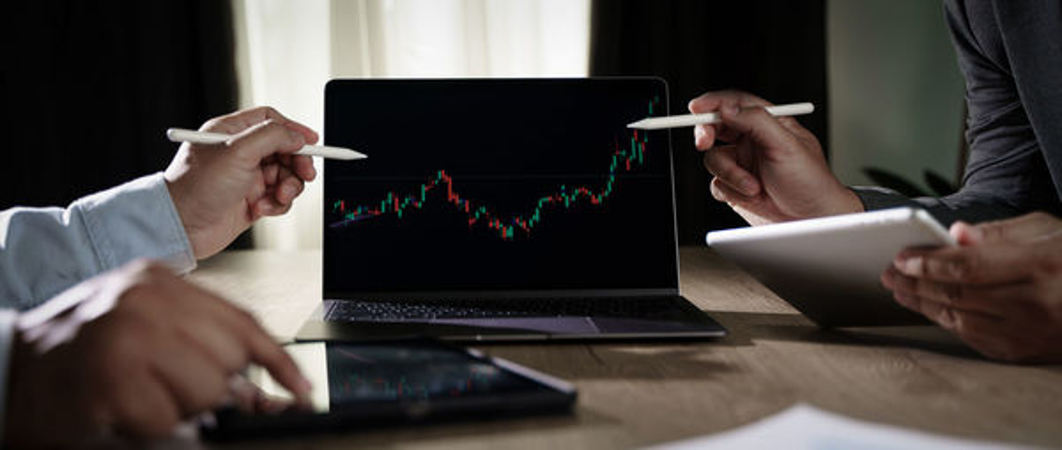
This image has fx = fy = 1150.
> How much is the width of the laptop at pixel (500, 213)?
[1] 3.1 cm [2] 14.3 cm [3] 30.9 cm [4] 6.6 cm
[3]
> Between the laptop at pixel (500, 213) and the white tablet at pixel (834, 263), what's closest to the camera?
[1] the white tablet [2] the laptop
[1]
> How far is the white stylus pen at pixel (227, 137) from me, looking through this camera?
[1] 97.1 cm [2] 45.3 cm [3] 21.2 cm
[1]
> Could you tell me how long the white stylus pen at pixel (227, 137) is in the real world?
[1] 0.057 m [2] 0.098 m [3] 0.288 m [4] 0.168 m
[4]
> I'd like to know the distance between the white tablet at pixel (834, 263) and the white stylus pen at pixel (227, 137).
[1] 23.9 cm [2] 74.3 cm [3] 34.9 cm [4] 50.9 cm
[4]
